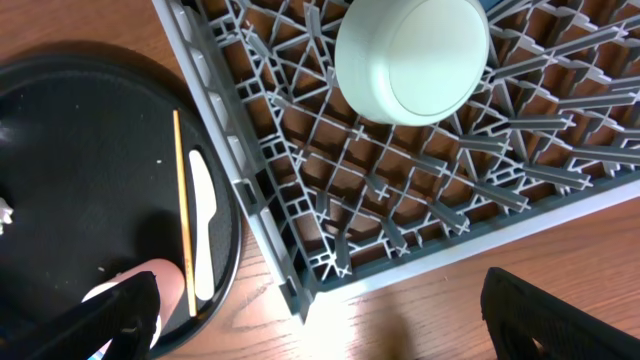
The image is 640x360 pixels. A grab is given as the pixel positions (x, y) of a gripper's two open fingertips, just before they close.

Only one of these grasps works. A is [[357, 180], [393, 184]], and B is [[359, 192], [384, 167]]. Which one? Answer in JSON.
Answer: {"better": "B", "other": "slips"}

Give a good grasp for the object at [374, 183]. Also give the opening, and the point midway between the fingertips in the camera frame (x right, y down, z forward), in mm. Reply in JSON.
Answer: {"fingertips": [[361, 195], [387, 168]], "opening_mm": 40, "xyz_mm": [61, 4, 346]}

